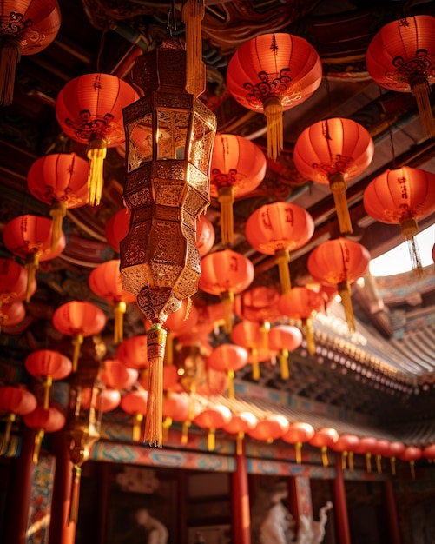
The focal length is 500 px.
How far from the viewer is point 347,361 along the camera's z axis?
10586mm

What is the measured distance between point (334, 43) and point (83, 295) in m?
5.07

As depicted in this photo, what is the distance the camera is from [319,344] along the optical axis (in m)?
9.91

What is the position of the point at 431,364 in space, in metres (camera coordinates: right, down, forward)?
(5.61, 2.42, 13.12)

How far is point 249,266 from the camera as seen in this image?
531cm

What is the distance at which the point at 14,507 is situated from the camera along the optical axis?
22.0 ft

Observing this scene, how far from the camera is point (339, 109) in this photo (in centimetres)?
539

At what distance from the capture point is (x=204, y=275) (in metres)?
5.19

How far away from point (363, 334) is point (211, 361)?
7654 millimetres

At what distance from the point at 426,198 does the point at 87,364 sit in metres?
5.06

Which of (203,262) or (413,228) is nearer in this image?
(413,228)

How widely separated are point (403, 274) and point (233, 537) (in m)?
10.6

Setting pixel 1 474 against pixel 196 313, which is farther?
pixel 1 474

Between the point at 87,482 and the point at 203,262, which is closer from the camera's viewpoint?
the point at 203,262

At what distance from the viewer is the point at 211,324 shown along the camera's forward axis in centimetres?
793

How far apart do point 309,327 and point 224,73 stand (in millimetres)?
2993

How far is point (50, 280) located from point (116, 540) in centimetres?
644

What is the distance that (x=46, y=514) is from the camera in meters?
6.86

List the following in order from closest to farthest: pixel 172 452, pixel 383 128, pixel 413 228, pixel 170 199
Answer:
pixel 170 199
pixel 413 228
pixel 383 128
pixel 172 452

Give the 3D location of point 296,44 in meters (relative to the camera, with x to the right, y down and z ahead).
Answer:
(0.50, -1.43, 3.16)

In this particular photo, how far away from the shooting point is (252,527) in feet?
33.8

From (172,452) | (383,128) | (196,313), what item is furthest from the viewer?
(172,452)

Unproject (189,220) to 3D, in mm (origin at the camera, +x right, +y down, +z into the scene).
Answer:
(-138, -256, 2486)
